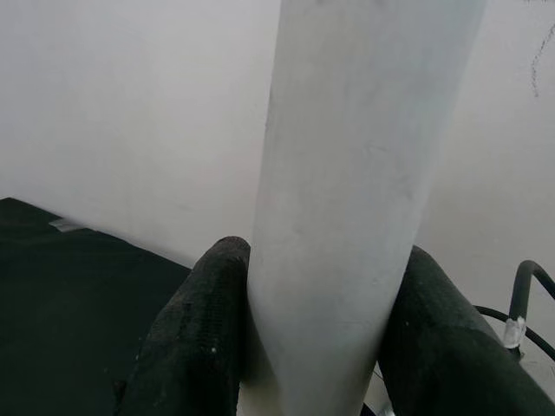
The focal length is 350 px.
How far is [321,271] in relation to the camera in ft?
0.203

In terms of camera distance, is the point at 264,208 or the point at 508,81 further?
the point at 508,81

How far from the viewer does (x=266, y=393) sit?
2.98 inches

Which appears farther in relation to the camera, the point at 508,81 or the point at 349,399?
the point at 508,81

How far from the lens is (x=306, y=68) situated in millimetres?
57

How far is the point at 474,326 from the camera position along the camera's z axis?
60 mm

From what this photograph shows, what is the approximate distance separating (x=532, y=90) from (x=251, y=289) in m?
0.346

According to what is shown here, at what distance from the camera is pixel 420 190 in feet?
0.200

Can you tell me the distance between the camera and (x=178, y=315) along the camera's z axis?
6.3 centimetres

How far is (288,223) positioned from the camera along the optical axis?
0.204ft

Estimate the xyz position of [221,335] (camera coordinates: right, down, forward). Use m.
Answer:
(-0.010, 0.022, 0.061)

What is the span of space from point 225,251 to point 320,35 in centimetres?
4.9

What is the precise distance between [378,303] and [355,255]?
13 mm

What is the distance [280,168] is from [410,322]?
1.47 inches

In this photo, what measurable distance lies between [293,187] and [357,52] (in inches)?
0.92

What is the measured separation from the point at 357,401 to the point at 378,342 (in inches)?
0.74

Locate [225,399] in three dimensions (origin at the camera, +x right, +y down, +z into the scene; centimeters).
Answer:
(-1.0, 3.3, 6.1)

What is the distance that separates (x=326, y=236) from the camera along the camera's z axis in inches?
2.36

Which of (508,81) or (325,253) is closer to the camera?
(325,253)

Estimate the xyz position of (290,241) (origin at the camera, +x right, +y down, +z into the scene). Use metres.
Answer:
(0.001, 0.006, 0.063)

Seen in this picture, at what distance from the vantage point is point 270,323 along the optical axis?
70 mm
